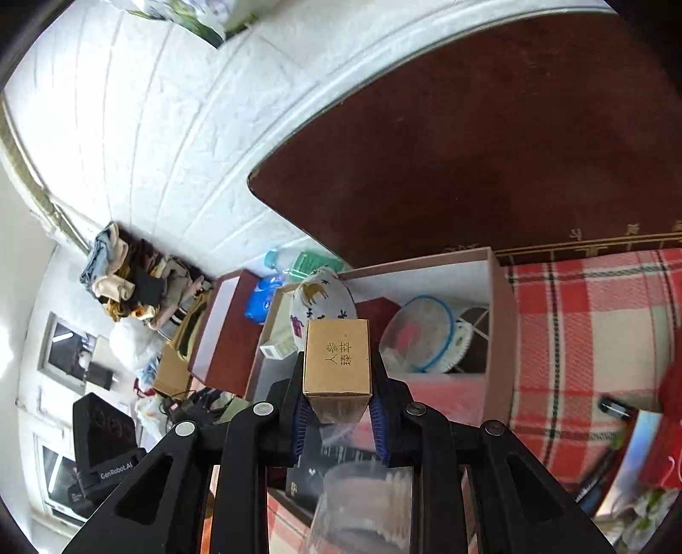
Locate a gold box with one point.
column 337, row 362
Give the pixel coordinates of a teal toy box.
Not in this picture
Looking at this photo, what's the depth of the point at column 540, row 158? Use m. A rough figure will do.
0.14
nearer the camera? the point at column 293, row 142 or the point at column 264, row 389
point at column 293, row 142
